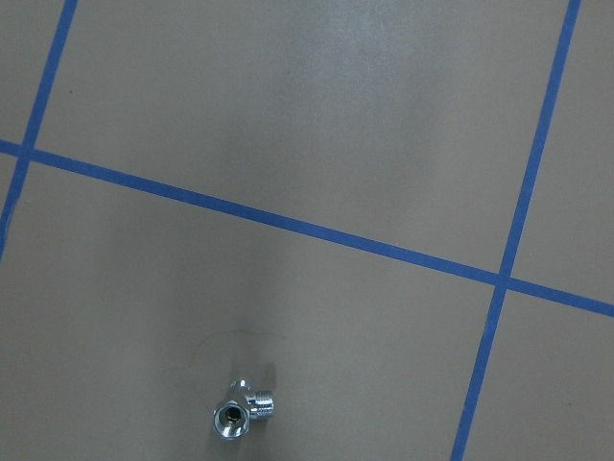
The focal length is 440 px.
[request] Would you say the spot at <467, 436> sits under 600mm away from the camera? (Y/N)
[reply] Y
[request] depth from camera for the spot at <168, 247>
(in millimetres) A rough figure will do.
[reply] 361mm.
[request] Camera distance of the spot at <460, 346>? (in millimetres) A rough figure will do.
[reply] I'd say 369mm.
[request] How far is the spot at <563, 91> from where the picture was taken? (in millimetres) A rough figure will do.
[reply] Depth: 378mm.
